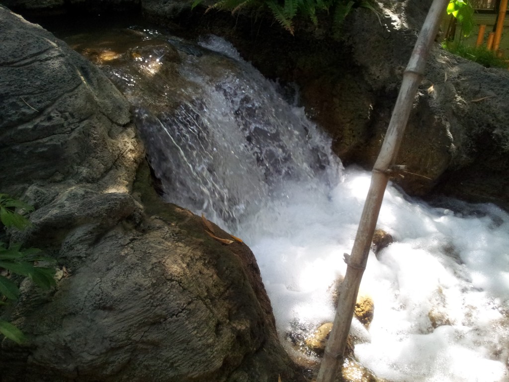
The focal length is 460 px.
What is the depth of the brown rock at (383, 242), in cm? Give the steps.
Edge pixels: (372, 250), (390, 234)
True size ≈ 21.3 cm
Size in the image = √((390 - 372)² + (250 - 234)²) = 24 px
Distance from the camera = focal length · true size / size in the image = 460 · 21.3 / 24 = 408.2 cm
